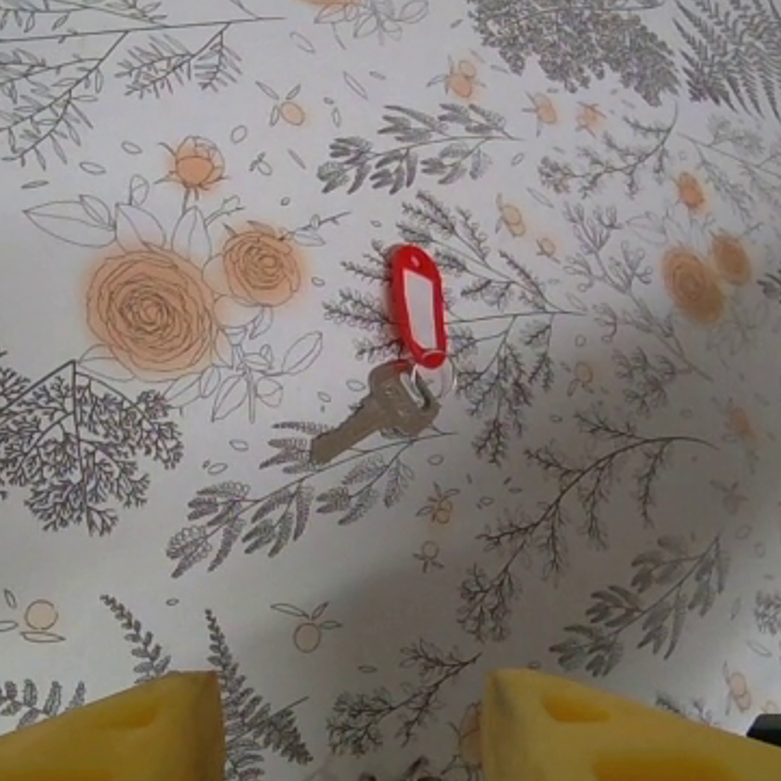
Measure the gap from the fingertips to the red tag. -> 21.9 centimeters
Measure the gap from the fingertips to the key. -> 18.7 centimeters
